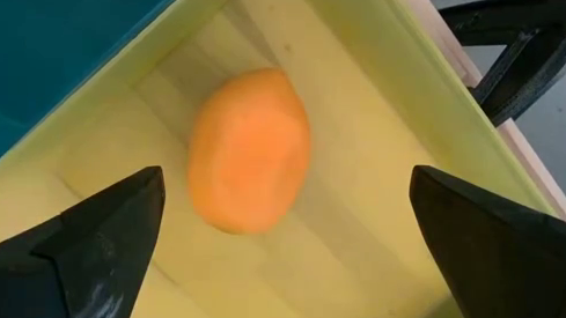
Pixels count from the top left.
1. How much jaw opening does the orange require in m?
0.052
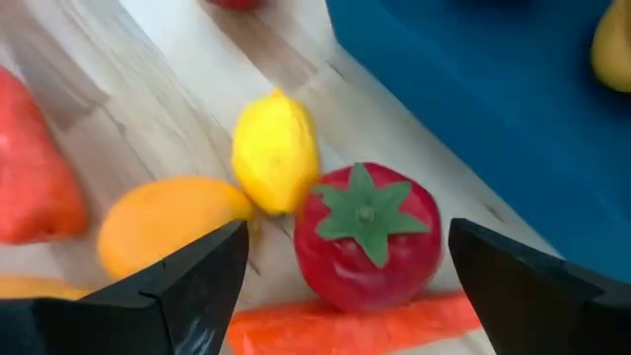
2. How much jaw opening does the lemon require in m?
0.045
